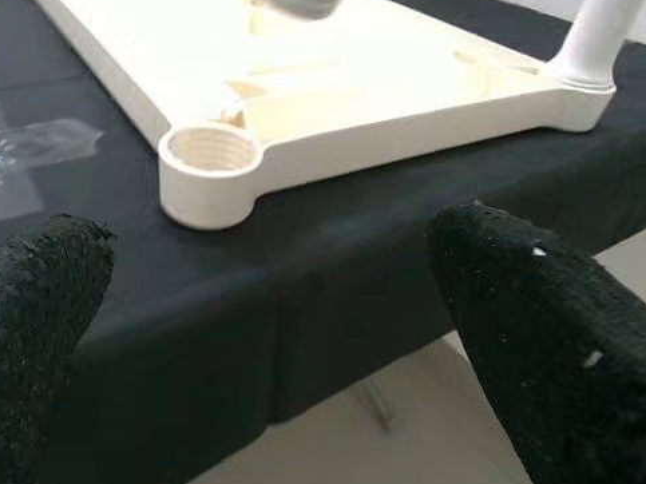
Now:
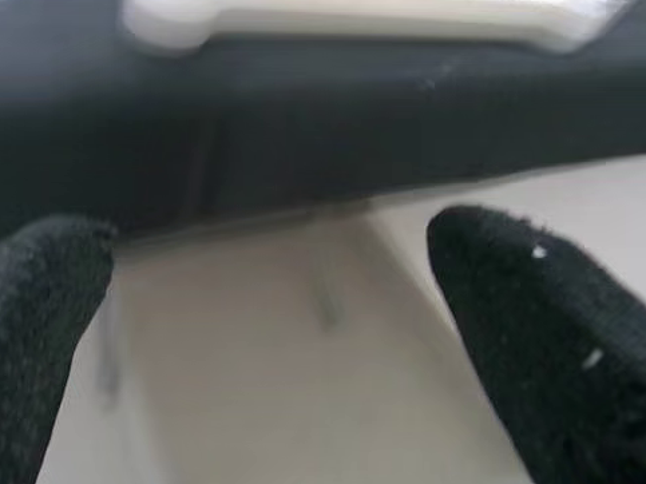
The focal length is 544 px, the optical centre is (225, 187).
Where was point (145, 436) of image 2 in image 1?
out of view
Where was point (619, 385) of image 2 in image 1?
on the gripper
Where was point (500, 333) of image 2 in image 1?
on the gripper
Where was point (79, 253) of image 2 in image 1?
on the gripper
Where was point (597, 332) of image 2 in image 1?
on the gripper
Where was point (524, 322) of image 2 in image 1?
on the gripper
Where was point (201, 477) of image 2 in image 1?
out of view
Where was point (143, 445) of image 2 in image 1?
out of view
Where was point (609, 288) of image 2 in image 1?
on the gripper
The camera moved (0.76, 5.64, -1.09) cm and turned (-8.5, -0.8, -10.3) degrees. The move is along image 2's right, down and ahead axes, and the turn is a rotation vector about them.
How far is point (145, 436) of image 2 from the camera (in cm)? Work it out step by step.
Same point in image 1: out of view, so can't triangulate
Estimated depth ≈ 88.8 cm
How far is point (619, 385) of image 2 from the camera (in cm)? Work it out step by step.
Same point in image 1: it moves with the camera, so can't triangulate
Estimated depth ≈ 6.0 cm
